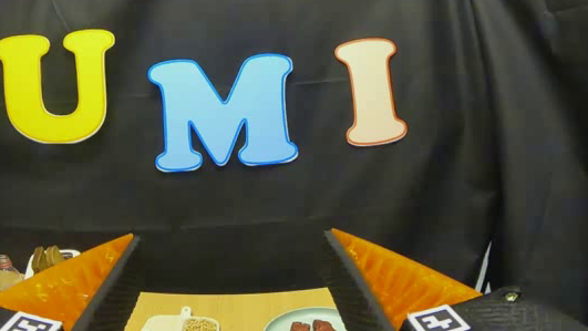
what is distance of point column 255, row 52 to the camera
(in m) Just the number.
0.825
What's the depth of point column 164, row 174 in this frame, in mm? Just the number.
830
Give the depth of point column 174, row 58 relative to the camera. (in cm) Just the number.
78.1
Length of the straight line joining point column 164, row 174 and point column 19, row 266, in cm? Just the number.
58.2
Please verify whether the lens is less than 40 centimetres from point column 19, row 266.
No.
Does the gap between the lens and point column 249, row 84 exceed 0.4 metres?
Yes.
